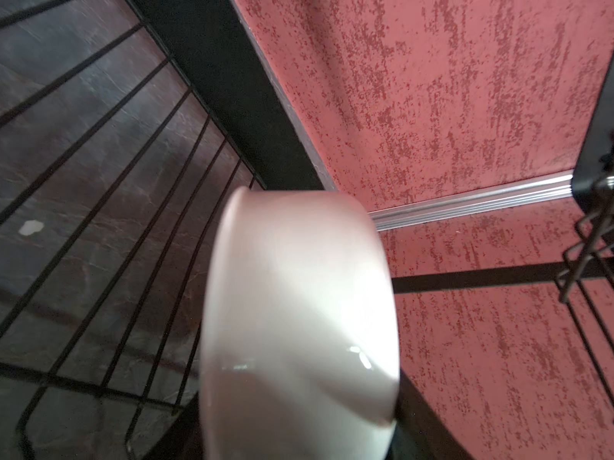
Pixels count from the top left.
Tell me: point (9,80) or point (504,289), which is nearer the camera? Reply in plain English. That's point (9,80).
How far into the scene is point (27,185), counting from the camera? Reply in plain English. Around 10.0 centimeters.
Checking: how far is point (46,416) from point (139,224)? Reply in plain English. Just about 8.1 centimeters.
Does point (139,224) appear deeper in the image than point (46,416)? Yes.
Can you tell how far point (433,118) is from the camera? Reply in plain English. It's roughly 39.7 centimeters from the lens.
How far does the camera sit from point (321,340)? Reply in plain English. Maybe 6.8 centimeters.
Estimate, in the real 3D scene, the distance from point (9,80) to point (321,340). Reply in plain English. ~15.1 centimeters
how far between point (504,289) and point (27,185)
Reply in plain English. The distance is about 58.5 centimeters.
